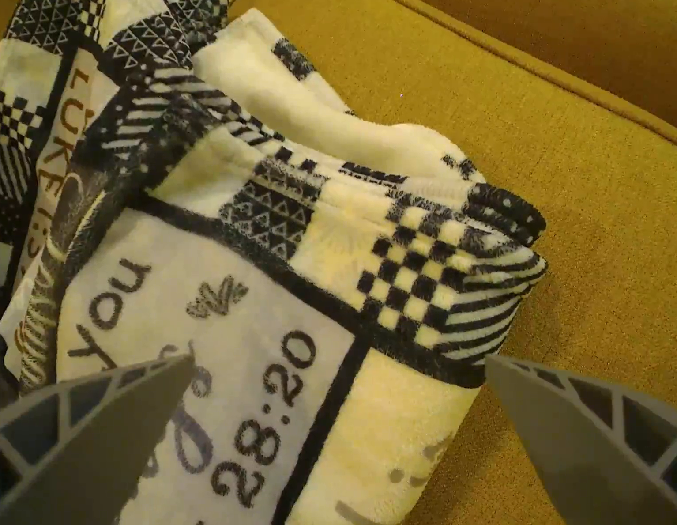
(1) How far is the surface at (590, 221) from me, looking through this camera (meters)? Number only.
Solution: 0.263
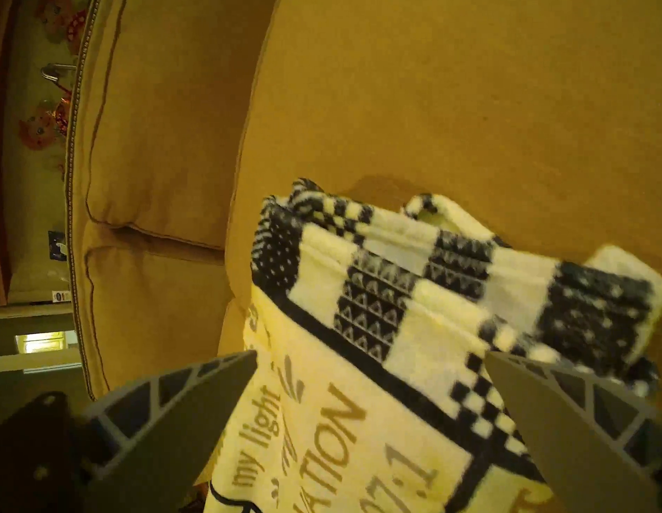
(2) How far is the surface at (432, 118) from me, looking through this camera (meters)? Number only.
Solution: 0.243
